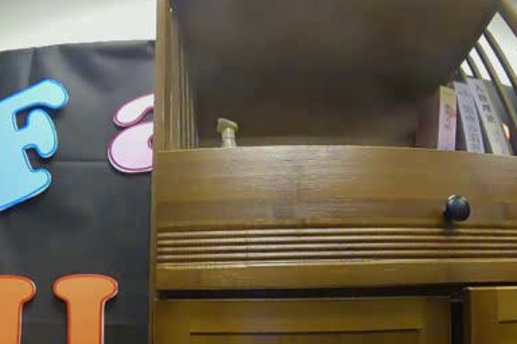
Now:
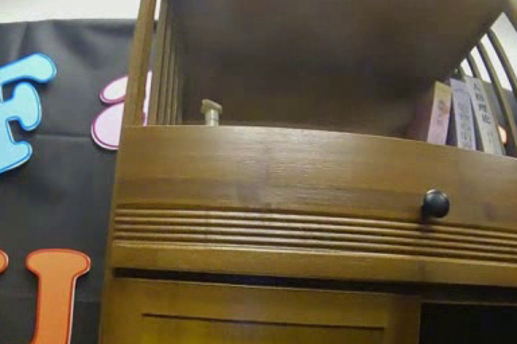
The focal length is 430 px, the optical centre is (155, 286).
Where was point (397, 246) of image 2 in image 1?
[425, 251]
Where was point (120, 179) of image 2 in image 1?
[157, 203]
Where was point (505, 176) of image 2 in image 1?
[516, 175]
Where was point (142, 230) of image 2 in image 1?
[184, 252]
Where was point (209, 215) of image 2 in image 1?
[247, 234]
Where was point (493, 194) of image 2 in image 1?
[507, 193]
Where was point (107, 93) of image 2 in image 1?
[120, 116]
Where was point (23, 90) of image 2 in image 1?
[37, 117]
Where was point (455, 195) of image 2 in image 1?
[473, 198]
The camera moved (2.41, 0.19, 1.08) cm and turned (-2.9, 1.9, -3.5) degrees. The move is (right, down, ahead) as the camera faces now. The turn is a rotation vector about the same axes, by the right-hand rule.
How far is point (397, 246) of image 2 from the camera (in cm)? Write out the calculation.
Match in image 1: (425, 251)
Lens distortion: too large to triangulate
Depth ~ 31.1 cm
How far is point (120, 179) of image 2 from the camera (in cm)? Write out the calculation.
Match in image 1: (157, 203)
Lens distortion: too large to triangulate
Depth ~ 34.7 cm
